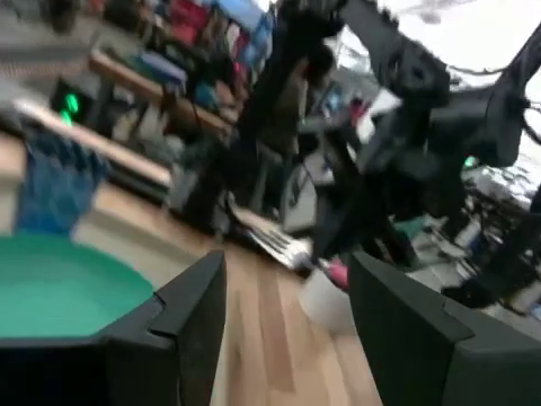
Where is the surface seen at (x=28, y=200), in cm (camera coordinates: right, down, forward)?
(-26.3, -0.3, 38.8)

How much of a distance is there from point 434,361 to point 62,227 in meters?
0.439

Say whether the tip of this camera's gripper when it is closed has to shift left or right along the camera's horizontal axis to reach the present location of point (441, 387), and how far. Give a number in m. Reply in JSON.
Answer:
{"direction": "right", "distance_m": 0.021}

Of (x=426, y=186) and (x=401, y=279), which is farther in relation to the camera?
(x=426, y=186)

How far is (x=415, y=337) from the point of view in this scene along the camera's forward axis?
69 mm

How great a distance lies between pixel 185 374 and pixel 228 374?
0.384m

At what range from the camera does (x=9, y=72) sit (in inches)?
120.17

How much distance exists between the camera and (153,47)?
1.820 metres

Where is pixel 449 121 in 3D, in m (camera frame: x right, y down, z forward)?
(0.192, -0.088, 0.395)

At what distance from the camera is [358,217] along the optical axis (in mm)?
369

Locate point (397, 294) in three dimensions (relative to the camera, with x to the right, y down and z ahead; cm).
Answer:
(2.6, 1.9, 7.6)

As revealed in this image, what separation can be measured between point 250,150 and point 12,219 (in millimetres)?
354

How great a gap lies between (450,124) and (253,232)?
1.369 feet

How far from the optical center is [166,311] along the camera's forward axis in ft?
0.221

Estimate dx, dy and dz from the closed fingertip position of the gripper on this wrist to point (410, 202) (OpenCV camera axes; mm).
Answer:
(131, -20, 254)

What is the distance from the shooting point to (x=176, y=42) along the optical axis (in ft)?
5.848

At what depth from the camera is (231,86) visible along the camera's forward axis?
1.834 m

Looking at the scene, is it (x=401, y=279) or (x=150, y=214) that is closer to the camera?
(x=401, y=279)

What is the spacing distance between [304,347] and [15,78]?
3.565 m

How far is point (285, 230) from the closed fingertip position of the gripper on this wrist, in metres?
0.664

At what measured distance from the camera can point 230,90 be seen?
184.0 cm

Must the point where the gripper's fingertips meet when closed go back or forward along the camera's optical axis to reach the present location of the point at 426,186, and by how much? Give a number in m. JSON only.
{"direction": "forward", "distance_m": 0.253}

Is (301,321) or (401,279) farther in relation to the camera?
(301,321)

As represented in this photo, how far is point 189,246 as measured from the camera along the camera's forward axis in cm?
60.4

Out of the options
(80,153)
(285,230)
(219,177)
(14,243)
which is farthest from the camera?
(285,230)

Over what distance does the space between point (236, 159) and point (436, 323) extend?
1.920 ft

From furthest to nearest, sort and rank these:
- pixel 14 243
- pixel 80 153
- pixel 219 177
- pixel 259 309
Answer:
pixel 219 177
pixel 259 309
pixel 80 153
pixel 14 243
